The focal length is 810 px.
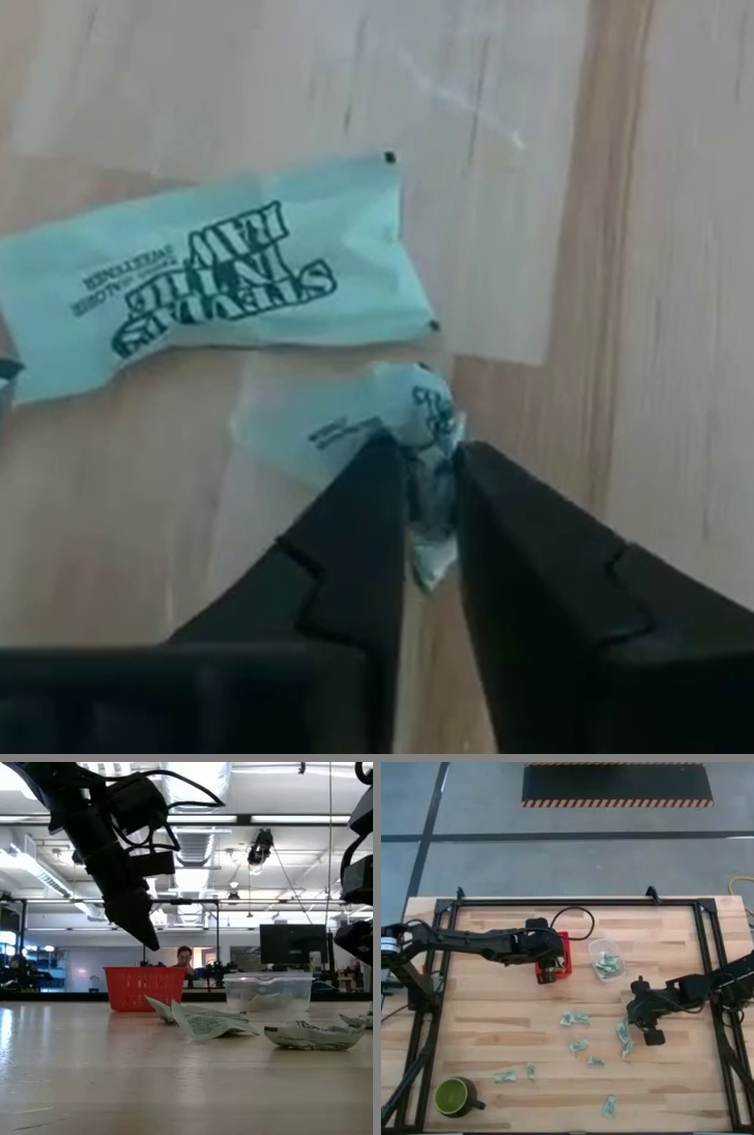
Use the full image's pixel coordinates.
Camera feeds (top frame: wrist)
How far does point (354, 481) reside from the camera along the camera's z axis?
0.299 ft

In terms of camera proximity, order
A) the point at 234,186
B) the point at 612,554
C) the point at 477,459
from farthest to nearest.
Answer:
1. the point at 234,186
2. the point at 477,459
3. the point at 612,554

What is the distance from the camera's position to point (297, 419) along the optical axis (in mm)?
118

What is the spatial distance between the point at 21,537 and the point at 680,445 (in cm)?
9.4

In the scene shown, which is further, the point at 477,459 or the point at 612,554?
the point at 477,459

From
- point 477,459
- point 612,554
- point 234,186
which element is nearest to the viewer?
point 612,554

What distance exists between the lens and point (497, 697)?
0.297ft

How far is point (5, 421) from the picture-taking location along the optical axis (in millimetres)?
118

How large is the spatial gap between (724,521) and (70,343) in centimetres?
9.6

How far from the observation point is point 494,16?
12.9 cm

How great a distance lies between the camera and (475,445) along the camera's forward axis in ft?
0.350

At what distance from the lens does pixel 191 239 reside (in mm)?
120

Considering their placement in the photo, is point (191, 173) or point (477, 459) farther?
point (191, 173)

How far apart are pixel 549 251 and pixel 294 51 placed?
2.01 inches

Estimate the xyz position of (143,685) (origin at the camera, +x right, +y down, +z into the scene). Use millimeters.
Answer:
(-10, 13, 35)

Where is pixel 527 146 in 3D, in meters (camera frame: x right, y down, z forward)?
(0.023, -0.035, 0.125)

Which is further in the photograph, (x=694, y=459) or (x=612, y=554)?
(x=694, y=459)

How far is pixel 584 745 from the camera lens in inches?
2.62

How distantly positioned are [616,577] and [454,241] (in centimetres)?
6.4

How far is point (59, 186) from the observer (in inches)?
4.87

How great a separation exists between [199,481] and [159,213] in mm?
40

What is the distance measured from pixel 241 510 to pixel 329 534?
0.041 metres

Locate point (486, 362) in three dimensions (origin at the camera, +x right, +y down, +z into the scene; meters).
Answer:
(0.016, -0.002, 0.120)
